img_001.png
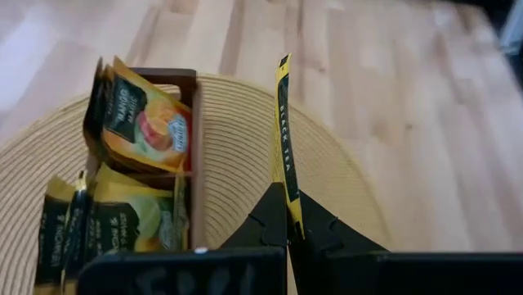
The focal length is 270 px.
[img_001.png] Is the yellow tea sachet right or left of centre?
left
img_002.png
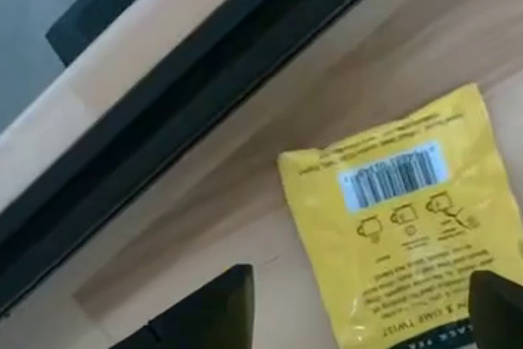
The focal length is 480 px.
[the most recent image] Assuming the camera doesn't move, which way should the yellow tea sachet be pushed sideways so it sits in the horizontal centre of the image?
left
